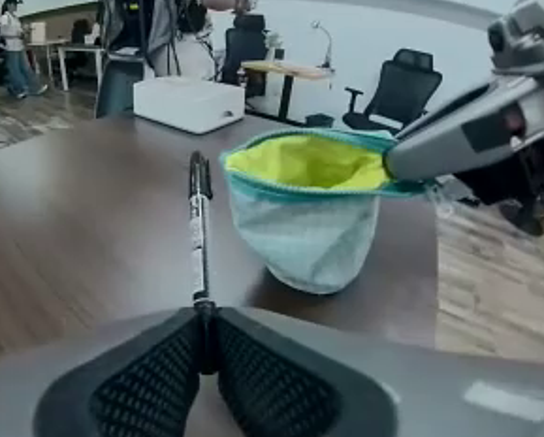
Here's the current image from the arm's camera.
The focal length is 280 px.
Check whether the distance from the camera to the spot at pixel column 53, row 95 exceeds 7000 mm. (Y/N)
N
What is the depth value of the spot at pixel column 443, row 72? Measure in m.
The spot at pixel column 443, row 72 sits about 2.174 m away.
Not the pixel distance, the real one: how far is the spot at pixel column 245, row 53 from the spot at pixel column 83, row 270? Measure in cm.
I get 287.8 cm.
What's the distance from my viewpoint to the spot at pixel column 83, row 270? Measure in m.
Around 0.270 m.
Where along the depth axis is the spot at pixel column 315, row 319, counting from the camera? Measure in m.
0.284 m or so.
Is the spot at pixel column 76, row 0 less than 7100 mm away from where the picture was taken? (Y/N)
Y
